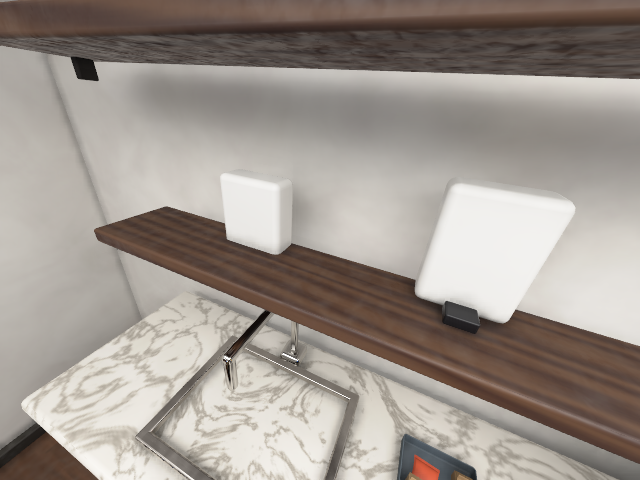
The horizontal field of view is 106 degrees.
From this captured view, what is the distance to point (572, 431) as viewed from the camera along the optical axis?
40.5 cm

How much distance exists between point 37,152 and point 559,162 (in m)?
2.120

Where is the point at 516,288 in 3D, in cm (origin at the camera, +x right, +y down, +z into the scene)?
(41.2, 10.2, 51.0)

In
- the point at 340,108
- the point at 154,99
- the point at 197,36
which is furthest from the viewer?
the point at 154,99

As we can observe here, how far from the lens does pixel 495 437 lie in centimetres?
87.5

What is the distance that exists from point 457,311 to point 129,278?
2.115 metres

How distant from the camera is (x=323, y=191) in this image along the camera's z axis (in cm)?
87.3

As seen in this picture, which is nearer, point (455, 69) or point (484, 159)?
point (455, 69)

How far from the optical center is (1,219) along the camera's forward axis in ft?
3.857

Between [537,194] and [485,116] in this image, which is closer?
[537,194]

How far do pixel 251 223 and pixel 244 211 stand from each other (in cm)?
4.1

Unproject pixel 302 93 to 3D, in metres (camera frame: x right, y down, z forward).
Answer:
(-0.055, -0.461, 0.765)

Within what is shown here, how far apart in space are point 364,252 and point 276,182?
424mm

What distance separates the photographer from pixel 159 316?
1.232 m

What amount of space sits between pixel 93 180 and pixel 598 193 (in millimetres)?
2210

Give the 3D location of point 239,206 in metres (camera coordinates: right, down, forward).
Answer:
(-0.241, -0.100, 0.729)

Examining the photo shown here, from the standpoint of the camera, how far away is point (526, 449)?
2.789 feet

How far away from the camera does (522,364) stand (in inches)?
18.71

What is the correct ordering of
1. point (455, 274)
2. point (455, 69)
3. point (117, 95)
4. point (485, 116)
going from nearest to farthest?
point (455, 69) < point (455, 274) < point (485, 116) < point (117, 95)

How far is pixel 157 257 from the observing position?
0.711 m

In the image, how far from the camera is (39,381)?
1.475 m

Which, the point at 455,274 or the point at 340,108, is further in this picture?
the point at 340,108

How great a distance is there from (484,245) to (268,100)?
30.36 inches
